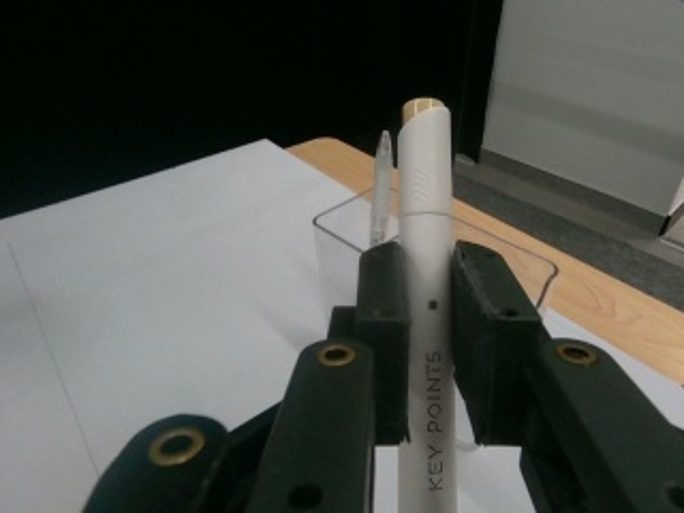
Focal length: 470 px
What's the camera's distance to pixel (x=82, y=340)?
348mm
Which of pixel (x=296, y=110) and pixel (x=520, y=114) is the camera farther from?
Pixel (x=520, y=114)
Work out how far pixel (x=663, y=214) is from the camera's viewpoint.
1420mm
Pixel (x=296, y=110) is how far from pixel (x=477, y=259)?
1205mm
